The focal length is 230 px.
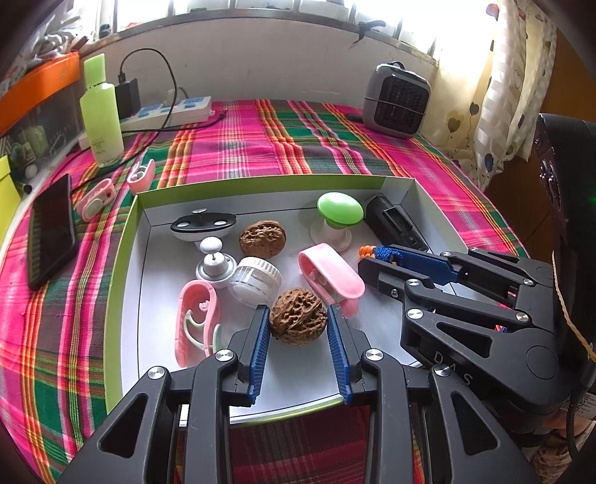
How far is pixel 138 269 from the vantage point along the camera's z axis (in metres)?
0.126

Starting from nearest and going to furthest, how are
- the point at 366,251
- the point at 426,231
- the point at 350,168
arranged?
the point at 366,251 < the point at 426,231 < the point at 350,168

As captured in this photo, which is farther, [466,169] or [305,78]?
[466,169]

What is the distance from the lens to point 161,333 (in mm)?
112

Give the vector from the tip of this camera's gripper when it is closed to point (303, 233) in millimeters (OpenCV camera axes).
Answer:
(4, -50, 42)

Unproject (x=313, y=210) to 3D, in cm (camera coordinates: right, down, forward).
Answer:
(1.3, -3.6, 18.9)

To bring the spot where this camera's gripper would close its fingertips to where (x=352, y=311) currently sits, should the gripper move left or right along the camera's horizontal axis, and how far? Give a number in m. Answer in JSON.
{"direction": "right", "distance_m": 0.032}

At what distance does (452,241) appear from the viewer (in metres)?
0.159

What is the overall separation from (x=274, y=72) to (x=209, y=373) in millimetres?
561

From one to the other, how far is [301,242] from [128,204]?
6.44 inches

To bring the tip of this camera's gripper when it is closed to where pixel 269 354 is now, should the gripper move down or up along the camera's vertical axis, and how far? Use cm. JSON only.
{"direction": "down", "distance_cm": 2.1}

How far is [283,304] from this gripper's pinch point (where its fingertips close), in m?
0.024

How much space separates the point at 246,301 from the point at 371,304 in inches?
3.21

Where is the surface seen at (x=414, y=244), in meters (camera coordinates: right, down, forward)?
(0.087, -0.006, 0.158)

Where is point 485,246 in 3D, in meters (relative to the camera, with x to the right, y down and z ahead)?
(0.221, -0.008, 0.204)

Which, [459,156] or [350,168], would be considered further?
[459,156]

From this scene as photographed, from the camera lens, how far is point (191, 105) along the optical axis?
0.885 feet

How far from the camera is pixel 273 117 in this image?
0.324m

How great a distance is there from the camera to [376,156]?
0.285 meters

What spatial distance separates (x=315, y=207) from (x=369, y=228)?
49 mm

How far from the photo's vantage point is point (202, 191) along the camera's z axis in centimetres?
14.8

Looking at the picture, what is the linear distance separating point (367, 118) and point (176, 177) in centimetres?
32.0

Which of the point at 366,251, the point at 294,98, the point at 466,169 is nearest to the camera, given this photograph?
the point at 366,251

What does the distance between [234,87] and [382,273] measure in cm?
51.0

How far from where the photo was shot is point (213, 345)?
0.099m

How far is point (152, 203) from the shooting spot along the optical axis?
141 millimetres

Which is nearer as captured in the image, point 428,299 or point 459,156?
point 428,299
